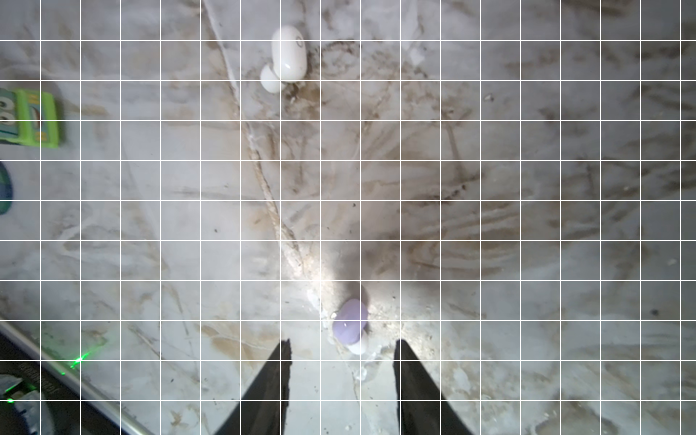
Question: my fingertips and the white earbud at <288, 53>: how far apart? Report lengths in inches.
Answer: Around 4.8in

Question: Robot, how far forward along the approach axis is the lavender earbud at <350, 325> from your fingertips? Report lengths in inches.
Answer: Around 1.0in

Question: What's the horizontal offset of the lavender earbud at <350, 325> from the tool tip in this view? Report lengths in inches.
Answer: Right: 0.2in

